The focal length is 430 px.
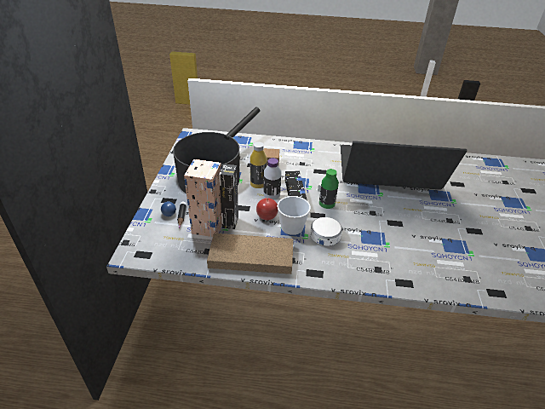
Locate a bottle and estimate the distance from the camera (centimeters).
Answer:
(272, 180), 125.1 centimeters

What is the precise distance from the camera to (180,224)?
1.185m

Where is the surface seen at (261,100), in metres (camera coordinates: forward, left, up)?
(1.664, 0.041, 0.402)

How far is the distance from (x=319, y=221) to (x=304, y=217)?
0.058m

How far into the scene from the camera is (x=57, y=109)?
3.717 feet

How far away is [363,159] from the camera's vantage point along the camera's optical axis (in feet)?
4.142

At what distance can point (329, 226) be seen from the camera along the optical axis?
1162mm

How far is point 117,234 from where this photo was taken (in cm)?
158.0

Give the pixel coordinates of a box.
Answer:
[250,253]

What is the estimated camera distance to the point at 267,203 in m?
1.193

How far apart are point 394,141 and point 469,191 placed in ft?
1.411

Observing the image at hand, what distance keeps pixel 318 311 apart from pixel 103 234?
963 mm

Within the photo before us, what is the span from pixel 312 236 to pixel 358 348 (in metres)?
0.817

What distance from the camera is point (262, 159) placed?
4.183 feet

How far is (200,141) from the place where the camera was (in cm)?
137.8

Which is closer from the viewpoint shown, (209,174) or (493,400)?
(209,174)

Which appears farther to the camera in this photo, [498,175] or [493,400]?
[493,400]

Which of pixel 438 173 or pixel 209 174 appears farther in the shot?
pixel 438 173

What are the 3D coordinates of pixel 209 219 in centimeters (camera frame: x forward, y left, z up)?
(112.5, 16.7, -3.9)
